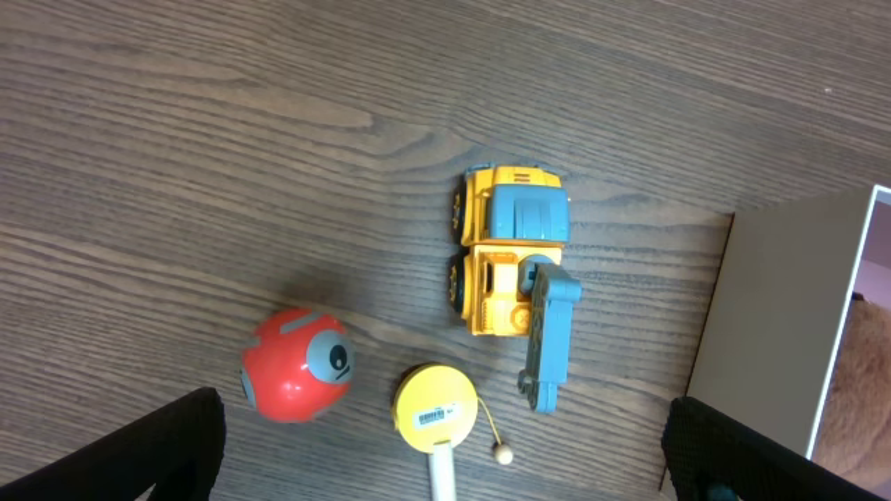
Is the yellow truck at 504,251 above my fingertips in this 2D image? Yes.
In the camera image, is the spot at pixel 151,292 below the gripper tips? No.
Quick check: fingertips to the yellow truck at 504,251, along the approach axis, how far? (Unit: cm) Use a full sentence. The along-axis distance from the fingertips to the yellow truck at 504,251 works out to 13.2 cm.
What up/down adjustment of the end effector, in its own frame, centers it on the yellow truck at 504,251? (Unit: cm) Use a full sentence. The TCP, moving up or down in the gripper's own frame to center on the yellow truck at 504,251, needs to go 2.7 cm down.
